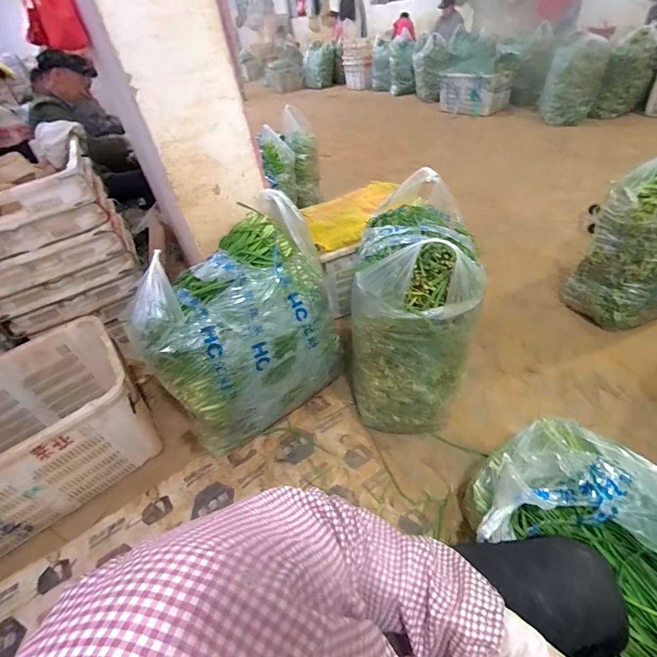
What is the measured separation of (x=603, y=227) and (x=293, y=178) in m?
1.530

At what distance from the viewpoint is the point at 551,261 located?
1.894 metres

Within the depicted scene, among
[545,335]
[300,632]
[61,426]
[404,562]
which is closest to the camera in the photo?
[300,632]

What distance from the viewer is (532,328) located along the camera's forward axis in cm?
145.6

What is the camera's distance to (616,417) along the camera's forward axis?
1117 millimetres

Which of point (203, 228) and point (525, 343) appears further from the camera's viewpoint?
point (525, 343)

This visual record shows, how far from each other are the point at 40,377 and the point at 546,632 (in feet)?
5.079

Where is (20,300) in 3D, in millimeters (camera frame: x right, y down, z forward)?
(-1064, -97, 1258)

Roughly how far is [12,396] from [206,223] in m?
0.901

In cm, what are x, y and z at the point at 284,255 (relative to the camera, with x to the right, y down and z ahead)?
(-12.7, -21.2, 105.5)

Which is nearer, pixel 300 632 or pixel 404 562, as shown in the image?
pixel 300 632

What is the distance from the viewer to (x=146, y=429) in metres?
1.153

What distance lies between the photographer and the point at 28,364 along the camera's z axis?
1.249 meters

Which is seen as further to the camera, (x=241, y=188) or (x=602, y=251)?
(x=602, y=251)

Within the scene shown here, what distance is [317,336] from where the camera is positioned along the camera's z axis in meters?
1.130

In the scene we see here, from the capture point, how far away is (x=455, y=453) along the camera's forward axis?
1.133 m

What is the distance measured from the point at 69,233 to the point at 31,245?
4.52 inches

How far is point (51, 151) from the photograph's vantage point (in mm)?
1524

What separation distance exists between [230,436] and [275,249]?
0.595 metres

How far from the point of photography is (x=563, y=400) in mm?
1197

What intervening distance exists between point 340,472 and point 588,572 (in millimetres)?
744

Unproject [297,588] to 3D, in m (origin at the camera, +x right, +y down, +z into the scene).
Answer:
(-0.018, 0.150, 0.210)

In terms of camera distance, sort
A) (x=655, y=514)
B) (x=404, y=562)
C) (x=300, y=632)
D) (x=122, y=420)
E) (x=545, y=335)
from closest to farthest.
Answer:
(x=300, y=632) < (x=404, y=562) < (x=655, y=514) < (x=122, y=420) < (x=545, y=335)
